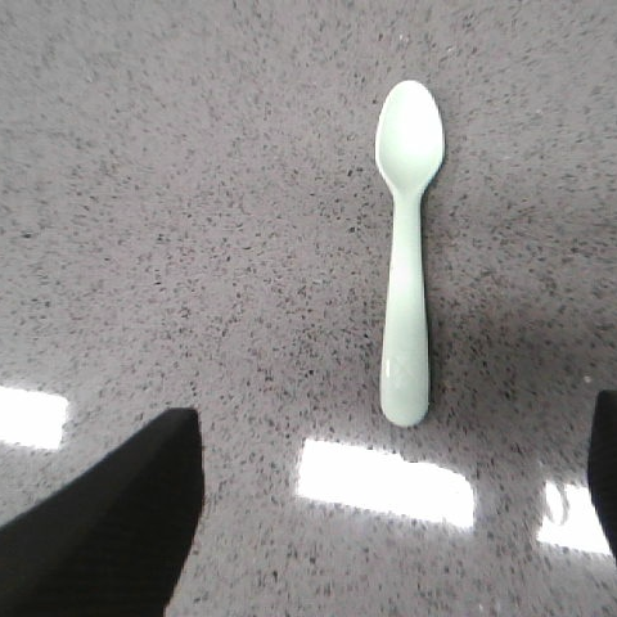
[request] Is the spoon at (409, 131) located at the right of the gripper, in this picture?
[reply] Yes.
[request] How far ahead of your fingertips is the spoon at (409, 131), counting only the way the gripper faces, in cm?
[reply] For the fingertips to be even with the spoon at (409, 131), the arm must advance 20.3cm.
